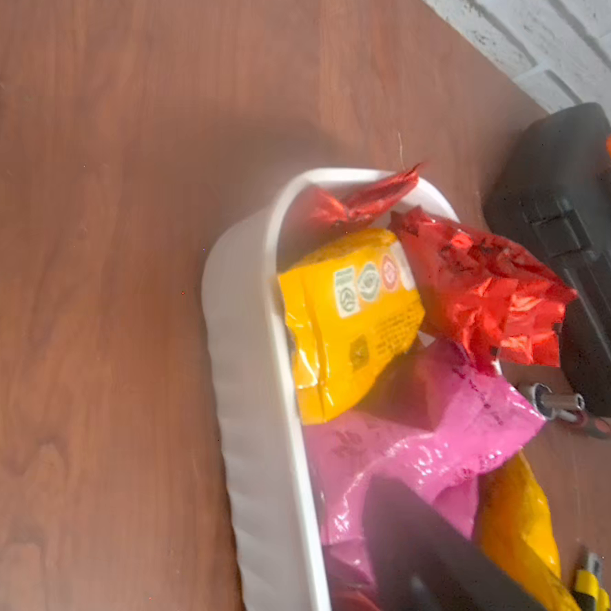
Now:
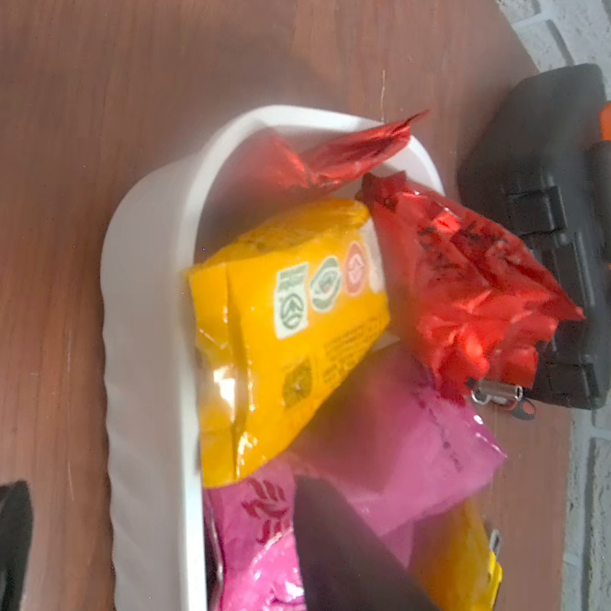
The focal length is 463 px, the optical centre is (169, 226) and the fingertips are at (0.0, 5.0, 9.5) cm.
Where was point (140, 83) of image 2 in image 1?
[214, 166]
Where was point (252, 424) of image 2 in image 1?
[331, 381]
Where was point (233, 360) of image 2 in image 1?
[312, 334]
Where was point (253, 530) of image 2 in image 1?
[342, 467]
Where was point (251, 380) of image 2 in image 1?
[326, 348]
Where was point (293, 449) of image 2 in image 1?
[363, 406]
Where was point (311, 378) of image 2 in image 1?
[368, 349]
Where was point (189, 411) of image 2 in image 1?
[285, 373]
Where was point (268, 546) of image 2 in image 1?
[356, 483]
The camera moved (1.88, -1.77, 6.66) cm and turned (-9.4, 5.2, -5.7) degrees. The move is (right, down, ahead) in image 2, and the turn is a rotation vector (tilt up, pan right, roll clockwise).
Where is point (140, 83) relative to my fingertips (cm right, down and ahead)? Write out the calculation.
In image 1: (214, 166)
Lens distortion: small
Without the rotation = (214, 166) rotated by (9.4, -5.2, 5.7) degrees = (182, 90)
Parallax in x = 182 - 140 = 42 px
Pixels from centre = 182 - 169 = 13 px
Depth = (focal length * move right - pixels from centre * move ahead) / parallax = (463 * 1.88 - 13 * 6.66) / 42 = (870.44 - 86.58) / 42 = 783.86 / 42 = 18.7 cm
Right of the camera ≈ -1.2 cm
Down from the camera ≈ -5.4 cm
Offset = (right, down, depth) - fingertips = (-1.2, -5.4, 18.7) - (0.0, 5.0, 9.5) = (-1.2, -10.4, 9.2) cm
Would the fingertips close on that exact spot? no
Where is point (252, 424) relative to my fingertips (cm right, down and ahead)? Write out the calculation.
In image 1: (331, 381)
Lens distortion: small
Without the rotation = (331, 381) rotated by (9.4, -5.2, 5.7) degrees = (268, 310)
Parallax in y = 310 - 424 = -114 px
Pixels from centre = 310 - 226 = 84 px
Depth = (focal length * move down - pixels from centre * move ahead) / parallax = (463 * (-1.77) - 84 * 6.66) / (-114) = (-819.51 - 559.44) / (-114) = -1378.95 / (-114) = 12.1 cm
Right of the camera ≈ 2.2 cm
Down from the camera ≈ 4.8 cm
Offset = (right, down, depth) - fingertips = (2.2, 4.8, 12.1) - (0.0, 5.0, 9.5) = (2.2, -0.2, 2.6) cm
Would the fingertips close on that exact spot? no
